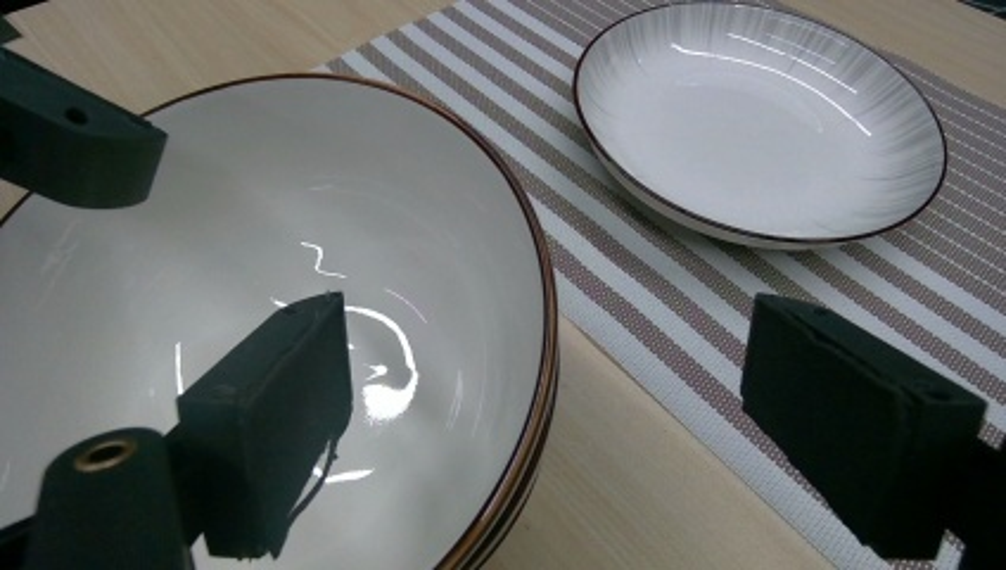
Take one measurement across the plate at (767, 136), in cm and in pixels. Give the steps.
Actual size ≈ 17.7 cm
Opposite edges: (574, 90), (942, 163)
Size in the image = √((942 − 574)² + (163 − 90)²) = 375 px
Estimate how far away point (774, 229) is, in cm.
24.5
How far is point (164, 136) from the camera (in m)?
0.090
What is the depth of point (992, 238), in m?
0.257
